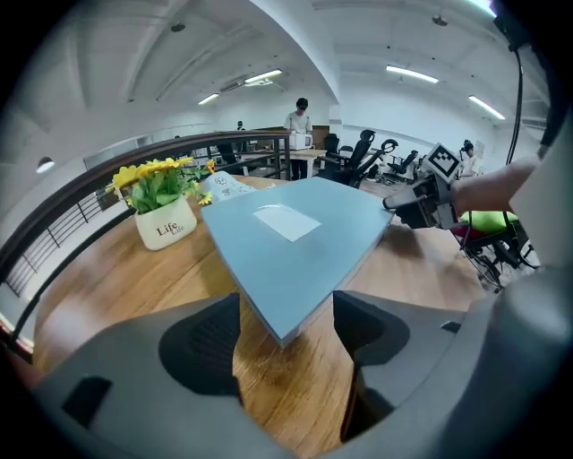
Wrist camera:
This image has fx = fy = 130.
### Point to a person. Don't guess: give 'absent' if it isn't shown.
(x=300, y=125)

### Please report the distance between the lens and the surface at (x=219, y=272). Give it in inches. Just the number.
7.2

